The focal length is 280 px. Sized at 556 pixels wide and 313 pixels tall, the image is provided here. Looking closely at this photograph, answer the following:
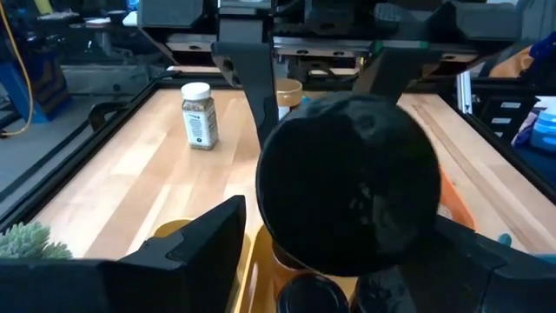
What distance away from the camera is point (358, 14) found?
0.14 m

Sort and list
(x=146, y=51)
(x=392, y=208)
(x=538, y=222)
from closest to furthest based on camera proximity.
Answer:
1. (x=392, y=208)
2. (x=538, y=222)
3. (x=146, y=51)

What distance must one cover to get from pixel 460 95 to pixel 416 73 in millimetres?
616

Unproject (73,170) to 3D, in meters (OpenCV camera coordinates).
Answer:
(-0.325, 0.018, 0.437)

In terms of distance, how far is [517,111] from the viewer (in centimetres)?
72.0

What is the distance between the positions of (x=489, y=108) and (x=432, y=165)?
83.1cm

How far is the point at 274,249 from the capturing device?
0.22m

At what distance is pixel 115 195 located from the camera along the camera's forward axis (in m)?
0.40

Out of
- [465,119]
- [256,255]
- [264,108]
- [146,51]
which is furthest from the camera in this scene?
[146,51]

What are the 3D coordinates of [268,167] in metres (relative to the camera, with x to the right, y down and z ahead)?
(-0.003, 0.002, 0.068)

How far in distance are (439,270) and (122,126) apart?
0.61 metres

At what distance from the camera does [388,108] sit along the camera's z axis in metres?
0.07

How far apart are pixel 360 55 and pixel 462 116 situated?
0.59 metres

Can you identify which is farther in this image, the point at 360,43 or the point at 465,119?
the point at 465,119

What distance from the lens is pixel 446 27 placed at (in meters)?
0.14

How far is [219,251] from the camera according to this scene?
0.254ft

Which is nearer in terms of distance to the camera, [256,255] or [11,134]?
[256,255]

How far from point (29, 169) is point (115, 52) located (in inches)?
55.46

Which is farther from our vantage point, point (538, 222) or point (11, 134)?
point (11, 134)

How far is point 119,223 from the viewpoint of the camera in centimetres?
35.9

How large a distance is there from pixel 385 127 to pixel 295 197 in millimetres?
27

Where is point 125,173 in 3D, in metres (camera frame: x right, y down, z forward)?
(-0.245, 0.022, 0.442)

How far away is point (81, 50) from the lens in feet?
9.70
